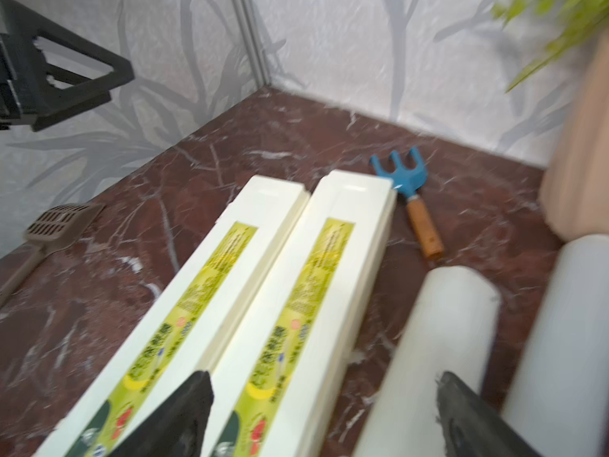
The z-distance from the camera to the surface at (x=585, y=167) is 242 mm.
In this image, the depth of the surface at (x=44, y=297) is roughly 408 mm.
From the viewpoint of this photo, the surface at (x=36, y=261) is 449 mm away.
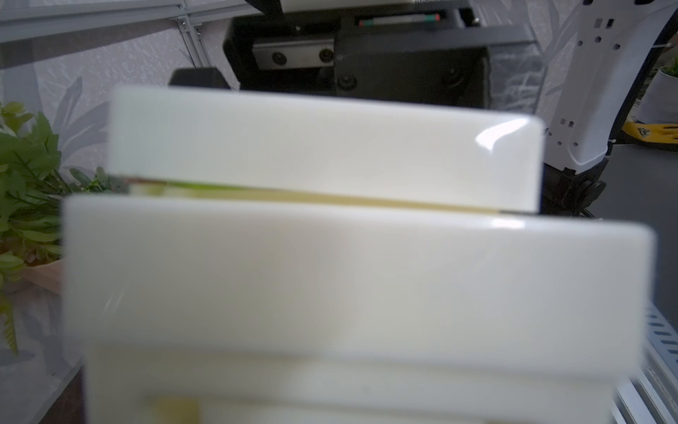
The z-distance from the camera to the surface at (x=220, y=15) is 561 mm.
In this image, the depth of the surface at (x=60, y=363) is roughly 371 mm.
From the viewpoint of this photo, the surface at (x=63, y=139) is 380 mm away.
